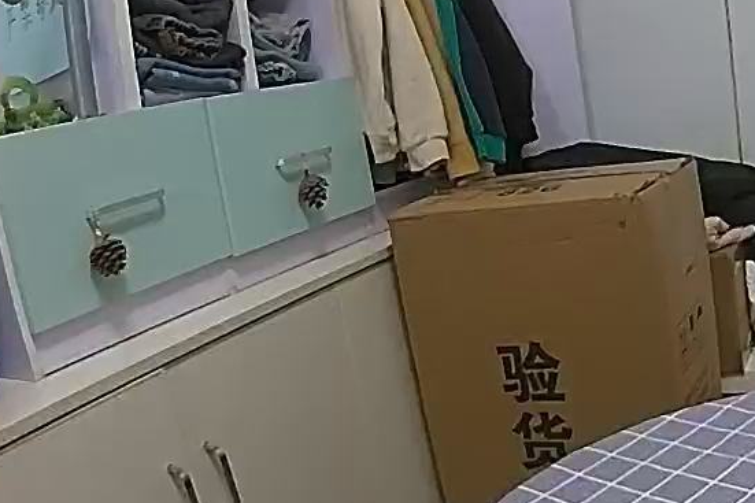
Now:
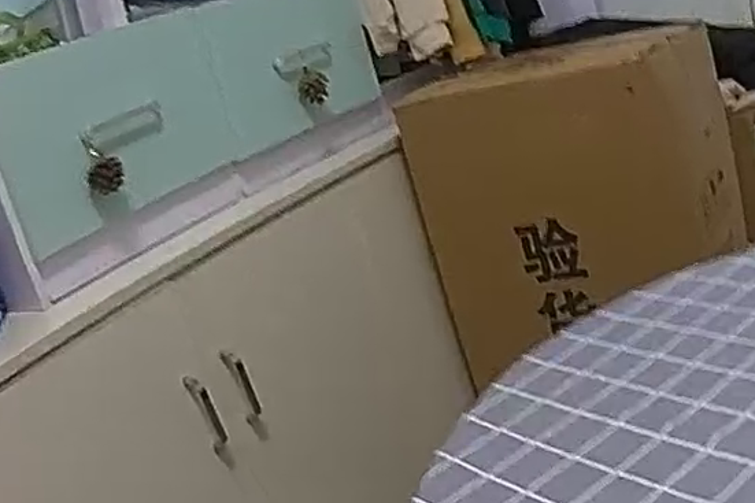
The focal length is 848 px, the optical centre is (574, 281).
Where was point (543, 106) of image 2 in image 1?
[535, 232]
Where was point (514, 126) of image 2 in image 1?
[506, 249]
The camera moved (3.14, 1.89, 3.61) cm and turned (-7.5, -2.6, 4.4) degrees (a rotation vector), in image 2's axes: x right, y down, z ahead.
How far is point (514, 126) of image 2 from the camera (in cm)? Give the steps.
In image 1: (506, 249)
Lens distortion: small
With the camera's turn undone = (506, 249) rotated by (7.5, 2.6, -4.4) degrees = (537, 141)
Disparity in x = 537 - 514 = 23 px
Pixels from centre = 537 - 574 = -37 px
Depth = (focal length × move right - pixels from centre × move ahead) / disparity = (848 × 3.14 - (-37) × 3.61) / 23 = (2662.72 - (-133.57)) / 23 = 2796.29 / 23 = 121.6 cm
